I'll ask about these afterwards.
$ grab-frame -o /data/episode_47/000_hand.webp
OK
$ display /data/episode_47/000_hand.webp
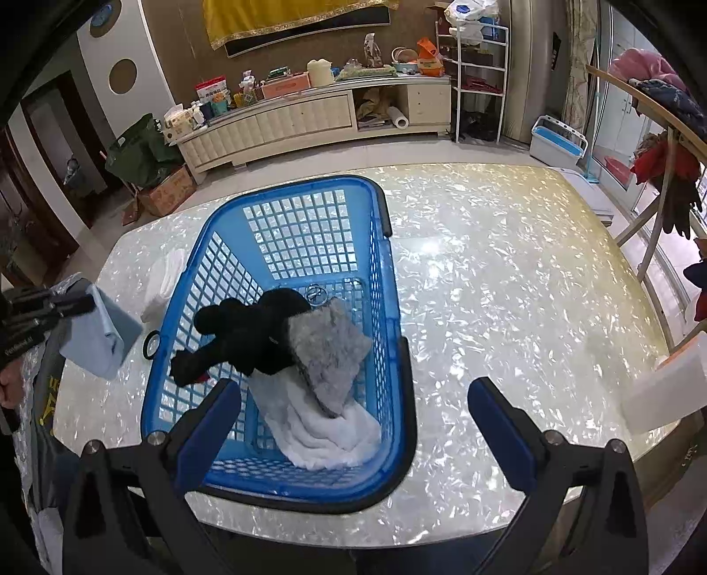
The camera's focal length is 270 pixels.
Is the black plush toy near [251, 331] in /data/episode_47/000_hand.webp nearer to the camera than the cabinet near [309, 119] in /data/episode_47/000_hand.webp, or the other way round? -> the black plush toy
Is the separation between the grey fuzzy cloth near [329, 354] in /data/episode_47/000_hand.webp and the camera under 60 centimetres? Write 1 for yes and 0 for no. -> 1
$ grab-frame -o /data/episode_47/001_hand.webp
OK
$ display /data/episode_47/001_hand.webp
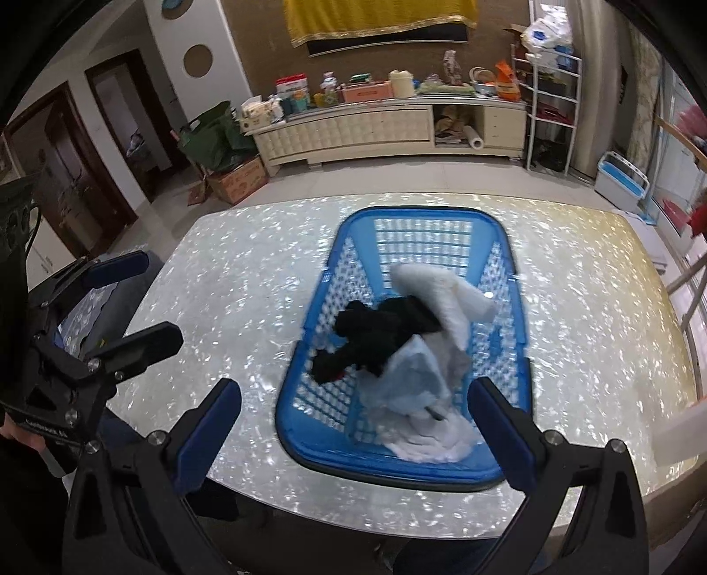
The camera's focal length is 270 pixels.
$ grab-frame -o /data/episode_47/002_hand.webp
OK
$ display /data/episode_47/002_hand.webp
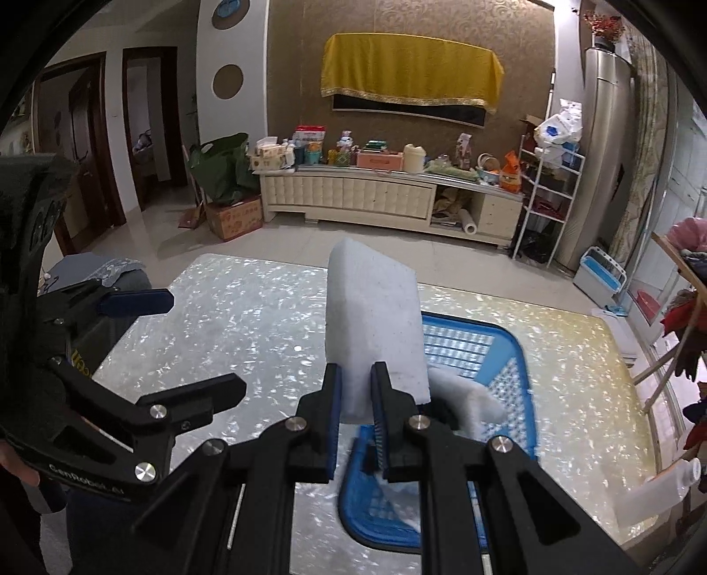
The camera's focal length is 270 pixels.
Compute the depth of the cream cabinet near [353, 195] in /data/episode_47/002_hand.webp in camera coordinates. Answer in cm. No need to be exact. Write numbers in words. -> one hundred sixty centimetres
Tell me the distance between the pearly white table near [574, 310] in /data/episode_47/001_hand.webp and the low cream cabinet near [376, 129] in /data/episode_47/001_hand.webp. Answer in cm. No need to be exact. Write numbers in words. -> one hundred fifty centimetres
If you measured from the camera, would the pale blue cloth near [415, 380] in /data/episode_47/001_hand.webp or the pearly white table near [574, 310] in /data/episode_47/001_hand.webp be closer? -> the pale blue cloth
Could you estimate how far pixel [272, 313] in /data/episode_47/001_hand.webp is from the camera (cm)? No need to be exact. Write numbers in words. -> forty-one centimetres
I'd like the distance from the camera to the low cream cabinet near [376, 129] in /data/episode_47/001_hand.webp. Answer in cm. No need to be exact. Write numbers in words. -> one hundred thirty-seven centimetres
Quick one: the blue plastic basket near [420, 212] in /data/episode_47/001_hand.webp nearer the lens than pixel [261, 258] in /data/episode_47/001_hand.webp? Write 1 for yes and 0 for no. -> 1
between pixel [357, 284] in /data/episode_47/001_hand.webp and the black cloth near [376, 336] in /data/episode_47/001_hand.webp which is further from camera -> pixel [357, 284] in /data/episode_47/001_hand.webp
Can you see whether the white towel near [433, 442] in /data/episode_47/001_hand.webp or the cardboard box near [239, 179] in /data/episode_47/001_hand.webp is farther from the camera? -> the cardboard box
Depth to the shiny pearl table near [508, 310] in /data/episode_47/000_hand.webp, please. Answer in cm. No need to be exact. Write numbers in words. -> twenty-nine centimetres
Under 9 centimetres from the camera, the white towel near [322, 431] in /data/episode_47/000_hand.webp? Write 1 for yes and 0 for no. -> 0
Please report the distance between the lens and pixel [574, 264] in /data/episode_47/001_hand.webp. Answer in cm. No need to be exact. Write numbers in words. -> thirty-five centimetres
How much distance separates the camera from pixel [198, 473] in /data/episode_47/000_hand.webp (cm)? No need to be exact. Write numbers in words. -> six centimetres
